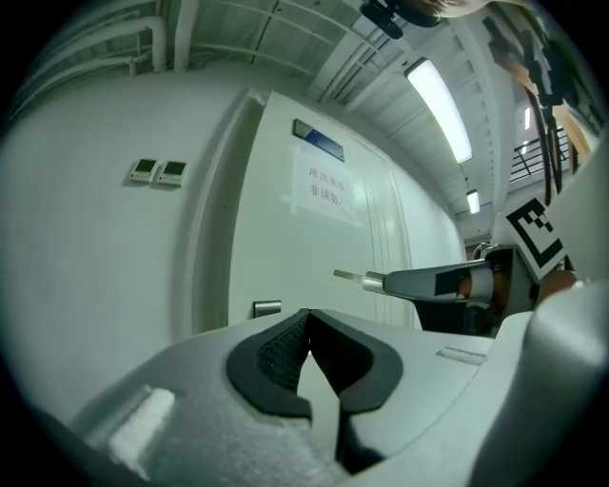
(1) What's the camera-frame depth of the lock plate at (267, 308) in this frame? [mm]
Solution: 313 mm
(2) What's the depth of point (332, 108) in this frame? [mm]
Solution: 799 mm
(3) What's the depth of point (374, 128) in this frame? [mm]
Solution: 1095 mm
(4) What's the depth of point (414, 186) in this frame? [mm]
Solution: 1186 mm
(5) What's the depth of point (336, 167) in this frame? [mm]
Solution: 573 mm
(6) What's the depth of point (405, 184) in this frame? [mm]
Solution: 1063 mm
